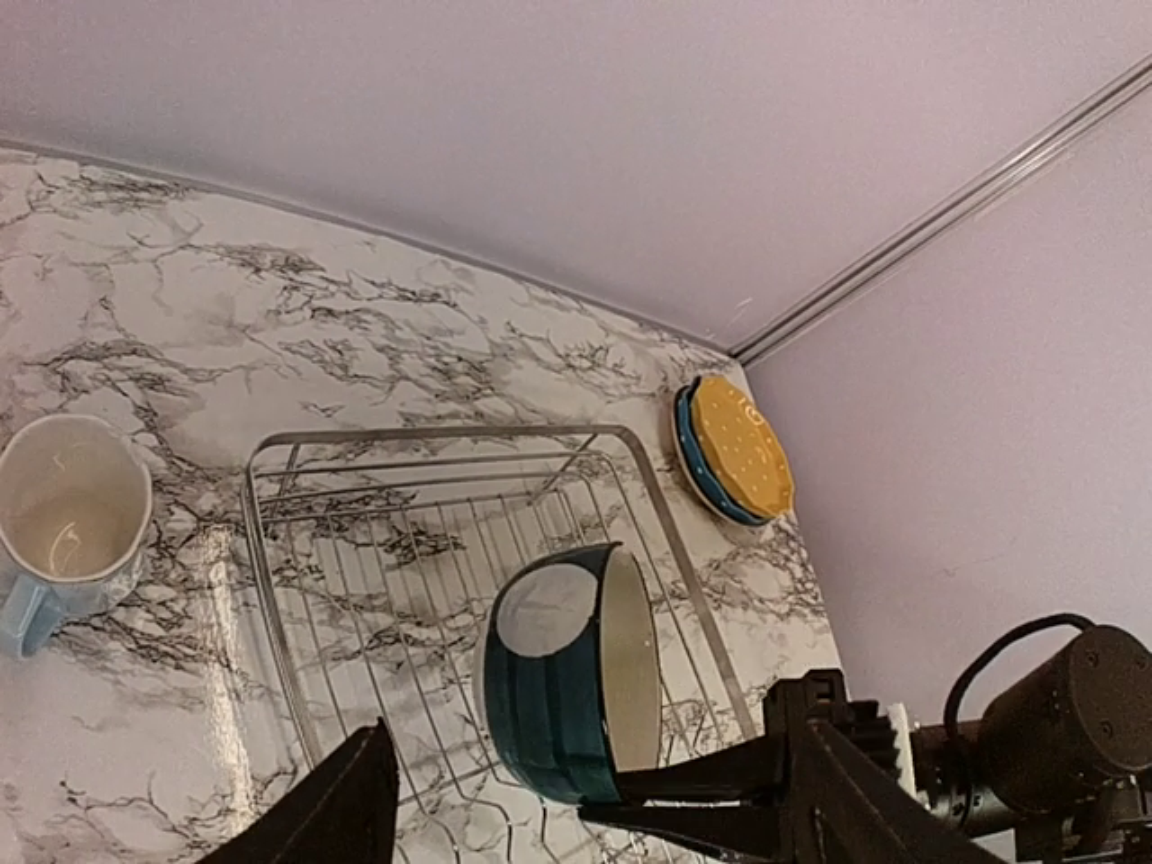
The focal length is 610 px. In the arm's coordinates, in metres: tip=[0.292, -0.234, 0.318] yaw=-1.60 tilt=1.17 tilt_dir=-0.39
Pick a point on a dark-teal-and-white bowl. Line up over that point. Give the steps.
Dark-teal-and-white bowl: at (558, 693)
Going straight down, the gripper lands at: (260, 768)
Error right in the image ~ 0.055 m
Error up in the image ~ 0.033 m
Image right, in the arm's axes = (cos(yaw), sin(yaw)) = (cos(-1.60), sin(-1.60)) = (-0.029, -1.000)
Image up, in the arm's axes = (-sin(yaw), cos(yaw)) = (1.000, -0.029)
Move = error right * image right + error up * image up = 0.055 * (-0.029, -1.000) + 0.033 * (1.000, -0.029) = (0.031, -0.056) m
Target = tip + move = (0.292, -0.234) + (0.031, -0.056) = (0.323, -0.290) m
Length of the move = sqrt(0.031**2 + (-0.056)**2) = 0.064 m
Lined up already (within 0.02 m)? 0.064 >= 0.02, so no
